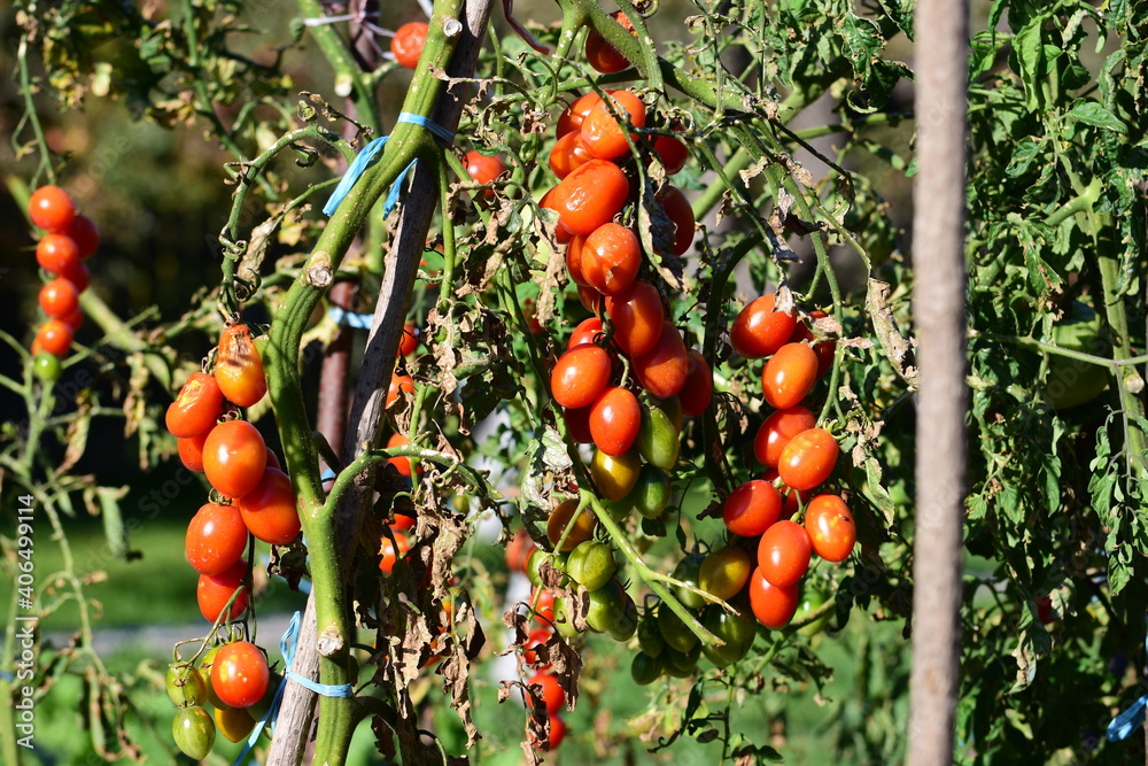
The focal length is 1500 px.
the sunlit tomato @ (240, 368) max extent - 4.3 cm
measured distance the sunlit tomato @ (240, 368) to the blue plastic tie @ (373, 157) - 14.2 cm
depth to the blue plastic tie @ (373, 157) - 84.0 cm
